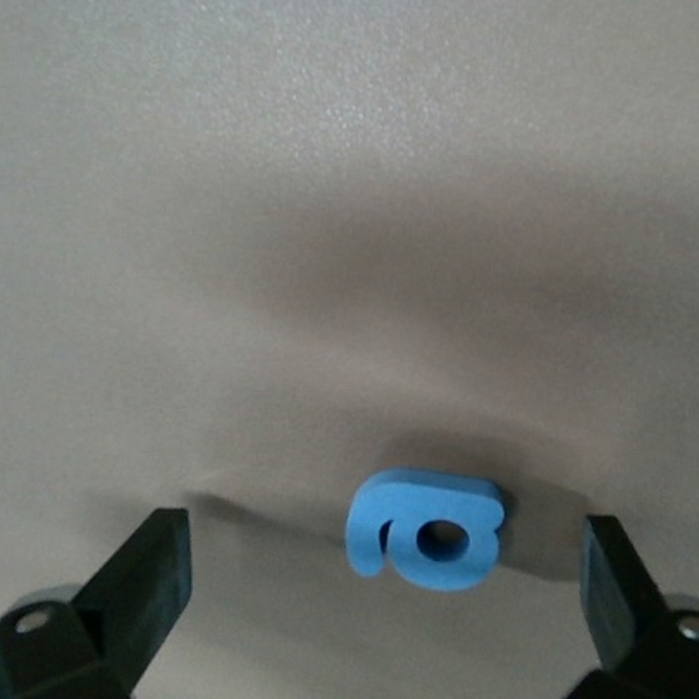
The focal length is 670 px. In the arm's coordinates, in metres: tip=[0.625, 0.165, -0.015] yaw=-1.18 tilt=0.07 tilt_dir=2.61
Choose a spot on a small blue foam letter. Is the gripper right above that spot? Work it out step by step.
Small blue foam letter: pixel (398, 505)
Going straight down, the gripper lands at: (387, 545)
Gap right in the image ~ 0.005 m
Gap up in the image ~ 0.020 m
Image right, in the arm's axes = (cos(yaw), sin(yaw)) = (cos(-1.18), sin(-1.18)) = (0.381, -0.925)
Image up, in the arm's axes = (-sin(yaw), cos(yaw)) = (0.925, 0.381)
Move = gap right * image right + gap up * image up = 0.005 * (0.381, -0.925) + 0.020 * (0.925, 0.381) = (0.020, 0.003) m
New position = tip + move = (0.625, 0.165) + (0.020, 0.003) = (0.645, 0.168) m
Length of the move = sqrt(0.020**2 + 0.003**2) = 0.02022 m
Lined up (within 0.02 m)? 0.02022 >= 0.02, so no
